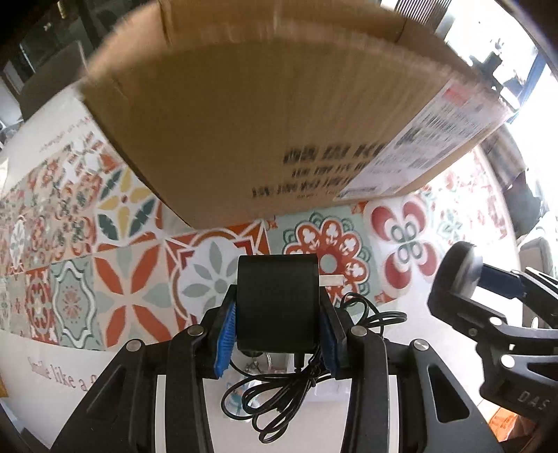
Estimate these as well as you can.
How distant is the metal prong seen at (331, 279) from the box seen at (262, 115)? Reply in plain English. The straight-line distance between the box seen at (262, 115) and the metal prong seen at (331, 279) is 0.144 m.
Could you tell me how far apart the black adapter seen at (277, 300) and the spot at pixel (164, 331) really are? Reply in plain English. The 3D distance between the black adapter seen at (277, 300) and the spot at pixel (164, 331) comes to 0.117 m.
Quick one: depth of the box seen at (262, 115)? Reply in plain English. The picture puts the box seen at (262, 115) at a depth of 0.065 m.
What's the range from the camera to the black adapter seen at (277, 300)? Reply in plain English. The camera depth at the black adapter seen at (277, 300) is 0.104 m.
